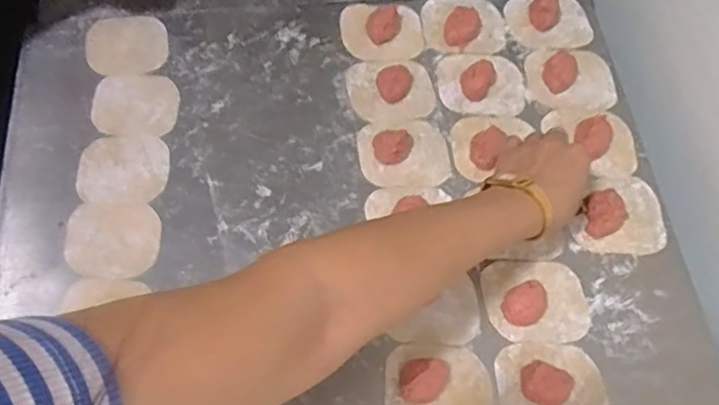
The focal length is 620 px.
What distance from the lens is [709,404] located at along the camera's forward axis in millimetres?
506

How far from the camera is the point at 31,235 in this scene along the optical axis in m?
0.531

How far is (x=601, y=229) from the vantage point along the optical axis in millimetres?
568

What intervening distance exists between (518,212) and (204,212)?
0.898ft

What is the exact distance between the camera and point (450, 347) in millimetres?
508

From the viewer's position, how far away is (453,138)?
2.012 ft

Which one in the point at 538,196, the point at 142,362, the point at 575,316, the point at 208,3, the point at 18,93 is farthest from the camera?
the point at 208,3

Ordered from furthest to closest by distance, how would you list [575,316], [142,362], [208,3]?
[208,3], [575,316], [142,362]

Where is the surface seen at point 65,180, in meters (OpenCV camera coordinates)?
(-0.276, -0.021, 0.557)

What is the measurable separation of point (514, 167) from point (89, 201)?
1.219 feet

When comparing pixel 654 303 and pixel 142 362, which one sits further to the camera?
pixel 654 303

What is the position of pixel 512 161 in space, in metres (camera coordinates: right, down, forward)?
(0.121, -0.032, 0.517)

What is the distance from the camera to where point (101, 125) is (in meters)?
0.581

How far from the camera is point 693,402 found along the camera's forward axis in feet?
1.664

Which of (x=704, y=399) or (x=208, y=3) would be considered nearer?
(x=704, y=399)

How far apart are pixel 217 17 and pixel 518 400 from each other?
48.2 centimetres

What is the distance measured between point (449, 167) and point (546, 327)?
0.170m

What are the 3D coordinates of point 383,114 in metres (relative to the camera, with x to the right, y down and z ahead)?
(0.021, -0.086, 0.620)

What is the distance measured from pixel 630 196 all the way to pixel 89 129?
19.93 inches

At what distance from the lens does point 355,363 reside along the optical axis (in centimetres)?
50.0

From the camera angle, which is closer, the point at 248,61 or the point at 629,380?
the point at 629,380

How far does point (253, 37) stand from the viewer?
0.655 meters

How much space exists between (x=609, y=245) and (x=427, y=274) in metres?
0.263
